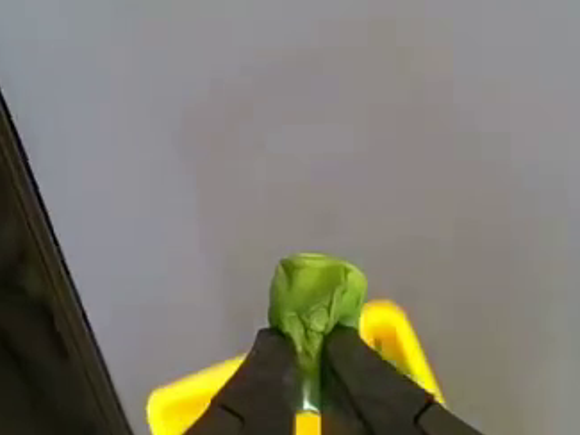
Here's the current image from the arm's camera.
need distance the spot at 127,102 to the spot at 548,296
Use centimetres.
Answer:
Between the spot at 127,102 and the spot at 548,296, the distance is 22 cm.
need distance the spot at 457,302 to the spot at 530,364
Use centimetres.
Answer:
Between the spot at 457,302 and the spot at 530,364, the distance is 4 cm.
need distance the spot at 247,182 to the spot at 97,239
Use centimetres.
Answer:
Between the spot at 247,182 and the spot at 97,239, the distance is 10 cm.
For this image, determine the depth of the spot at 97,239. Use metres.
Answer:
The distance between the lens and the spot at 97,239 is 0.32 m.
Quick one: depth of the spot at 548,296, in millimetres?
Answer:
The camera sees the spot at 548,296 at a depth of 233 mm.
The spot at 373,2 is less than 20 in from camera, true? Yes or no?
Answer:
Yes
